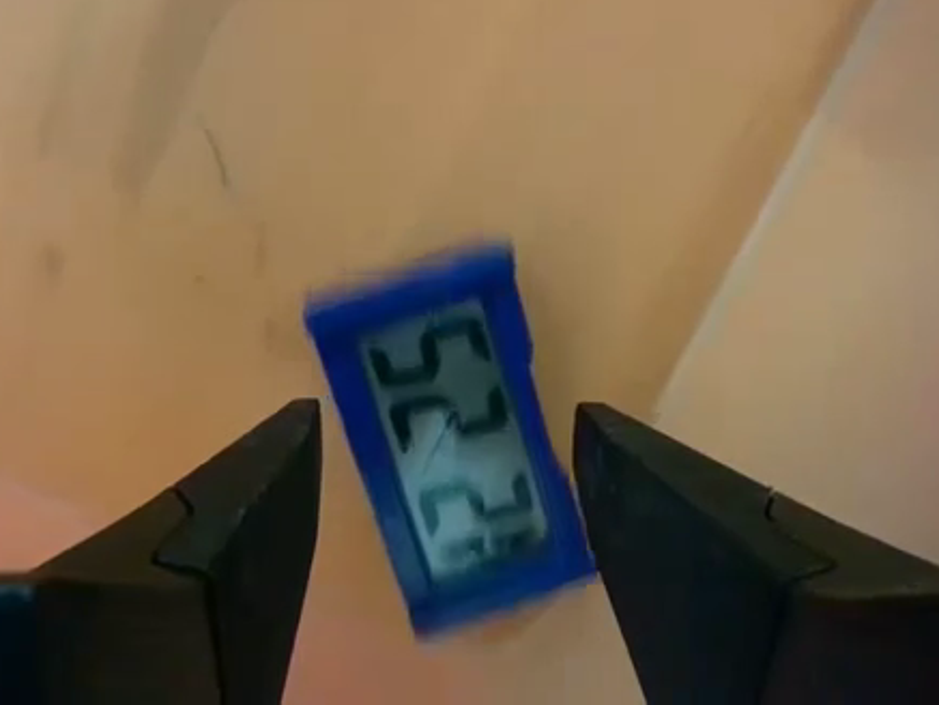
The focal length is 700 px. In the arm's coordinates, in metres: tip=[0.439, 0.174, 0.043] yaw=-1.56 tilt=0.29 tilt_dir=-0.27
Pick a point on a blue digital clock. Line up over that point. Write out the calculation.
Blue digital clock: pixel (450, 441)
Where the gripper would land: (441, 434)
Error right in the image ~ 0.002 m
Error up in the image ~ -0.002 m
Image right, in the arm's axes = (cos(yaw), sin(yaw)) = (cos(-1.56), sin(-1.56)) = (0.011, -1.000)
Image up, in the arm's axes = (-sin(yaw), cos(yaw)) = (1.000, 0.011)
Move = error right * image right + error up * image up = 0.002 * (0.011, -1.000) + (-0.002) * (1.000, 0.011) = (-0.002, -0.002) m
New position = tip + move = (0.439, 0.174) + (-0.002, -0.002) = (0.437, 0.172) m
Distance to move = sqrt((-0.002)**2 + (-0.002)**2) = 0.003 m
Lined up to begin with (within 0.02 m)? 0.003 < 0.02, so yes
